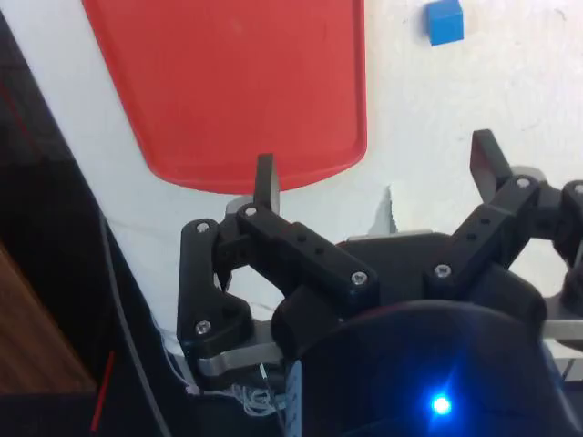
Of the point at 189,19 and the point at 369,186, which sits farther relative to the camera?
the point at 369,186

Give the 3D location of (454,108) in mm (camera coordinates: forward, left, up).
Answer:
(605, -175, 130)

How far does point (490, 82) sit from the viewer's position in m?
0.581

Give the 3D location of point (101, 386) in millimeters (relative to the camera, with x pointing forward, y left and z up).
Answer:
(1215, 417, -345)

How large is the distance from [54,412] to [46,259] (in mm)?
455

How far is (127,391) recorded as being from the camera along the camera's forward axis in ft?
3.988

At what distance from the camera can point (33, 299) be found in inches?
37.43

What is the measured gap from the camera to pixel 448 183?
2.238ft

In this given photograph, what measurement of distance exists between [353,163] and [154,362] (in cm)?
81.7

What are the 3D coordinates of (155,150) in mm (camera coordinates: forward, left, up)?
(653, 162, 91)

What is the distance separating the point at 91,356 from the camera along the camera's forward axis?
1.268m

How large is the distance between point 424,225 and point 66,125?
45.8cm

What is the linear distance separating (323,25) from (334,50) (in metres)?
0.028

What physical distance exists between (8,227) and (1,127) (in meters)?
0.305

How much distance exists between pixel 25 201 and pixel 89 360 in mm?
584

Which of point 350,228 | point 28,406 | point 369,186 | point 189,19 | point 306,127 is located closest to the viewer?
point 189,19

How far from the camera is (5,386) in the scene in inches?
46.04

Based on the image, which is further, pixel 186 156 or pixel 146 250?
pixel 146 250

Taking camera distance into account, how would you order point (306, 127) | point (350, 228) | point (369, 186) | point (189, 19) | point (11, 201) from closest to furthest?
point (189, 19), point (306, 127), point (369, 186), point (350, 228), point (11, 201)

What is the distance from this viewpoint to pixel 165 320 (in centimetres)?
92.4

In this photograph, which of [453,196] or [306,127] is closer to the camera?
[306,127]

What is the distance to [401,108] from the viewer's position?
1.989ft

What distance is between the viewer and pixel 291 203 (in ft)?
2.336
